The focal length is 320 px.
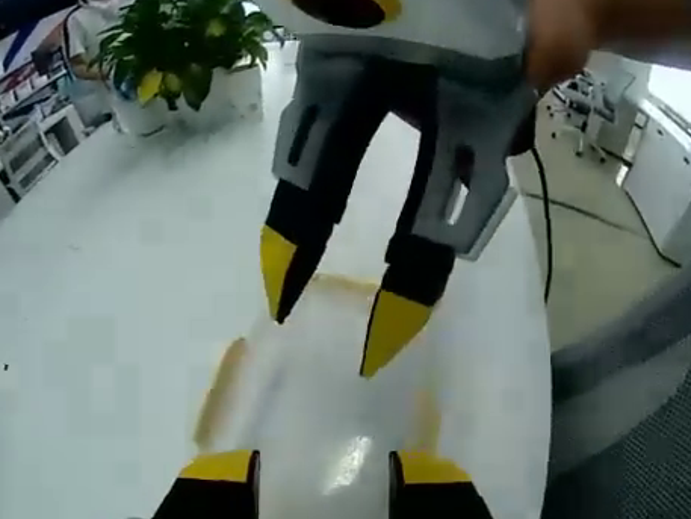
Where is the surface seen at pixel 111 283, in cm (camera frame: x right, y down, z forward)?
(-27.6, 1.9, 30.5)

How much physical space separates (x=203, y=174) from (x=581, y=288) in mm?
1706

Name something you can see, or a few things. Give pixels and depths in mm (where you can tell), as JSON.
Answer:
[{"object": "white table", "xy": [76, 336], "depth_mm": 255}, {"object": "clear container", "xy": [325, 444]}]

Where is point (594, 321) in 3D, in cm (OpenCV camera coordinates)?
(123.1, 24.8, 119.7)

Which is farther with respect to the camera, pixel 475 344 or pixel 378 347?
pixel 475 344

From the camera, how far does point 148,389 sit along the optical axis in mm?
219

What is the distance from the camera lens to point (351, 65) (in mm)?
105

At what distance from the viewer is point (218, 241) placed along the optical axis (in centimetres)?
33.8

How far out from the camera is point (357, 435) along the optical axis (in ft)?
0.65

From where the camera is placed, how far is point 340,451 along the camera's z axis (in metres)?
0.19

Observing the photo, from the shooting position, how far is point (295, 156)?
12.2 centimetres

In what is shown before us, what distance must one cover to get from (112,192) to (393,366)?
1.784 ft

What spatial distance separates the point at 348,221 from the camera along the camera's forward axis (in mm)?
350

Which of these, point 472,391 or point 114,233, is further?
point 114,233

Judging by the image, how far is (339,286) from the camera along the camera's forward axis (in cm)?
28.9

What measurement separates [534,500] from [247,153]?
0.56m

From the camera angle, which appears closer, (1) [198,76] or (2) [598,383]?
(2) [598,383]

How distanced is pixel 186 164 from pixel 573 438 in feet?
2.09
